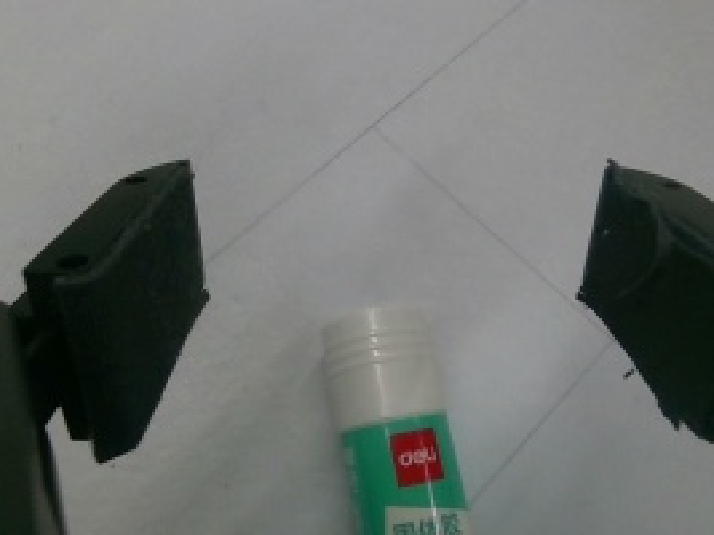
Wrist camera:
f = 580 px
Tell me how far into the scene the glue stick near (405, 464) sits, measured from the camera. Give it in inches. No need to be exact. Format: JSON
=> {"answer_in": 5}
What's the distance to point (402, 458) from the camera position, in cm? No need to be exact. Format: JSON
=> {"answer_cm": 12}
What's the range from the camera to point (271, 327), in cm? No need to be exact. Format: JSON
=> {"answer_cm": 15}
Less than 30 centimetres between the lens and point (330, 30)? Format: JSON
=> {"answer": true}
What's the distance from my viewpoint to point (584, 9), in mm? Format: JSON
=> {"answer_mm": 192}
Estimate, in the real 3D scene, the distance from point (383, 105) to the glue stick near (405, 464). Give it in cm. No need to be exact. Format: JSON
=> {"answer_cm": 11}
